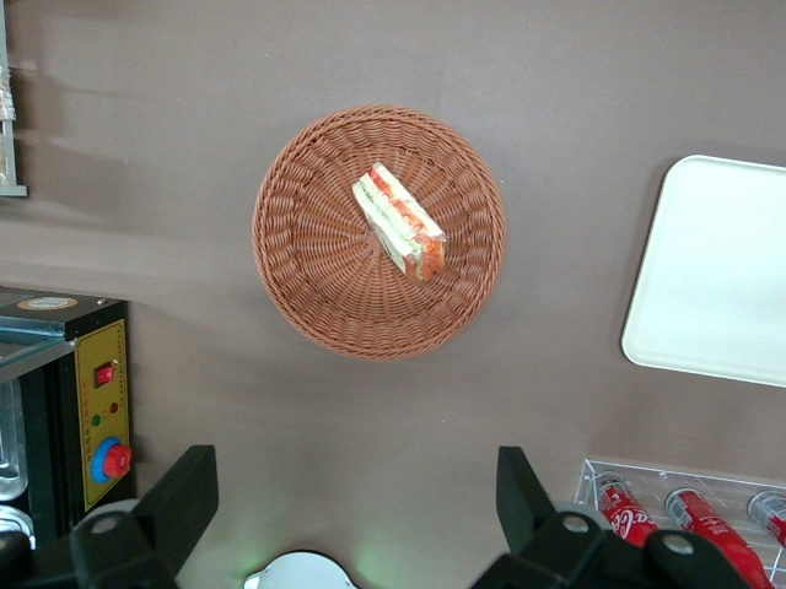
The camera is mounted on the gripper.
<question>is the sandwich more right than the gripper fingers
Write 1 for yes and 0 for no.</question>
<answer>1</answer>
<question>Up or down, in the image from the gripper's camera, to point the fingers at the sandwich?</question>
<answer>up</answer>
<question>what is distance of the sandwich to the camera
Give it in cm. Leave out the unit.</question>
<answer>49.3</answer>
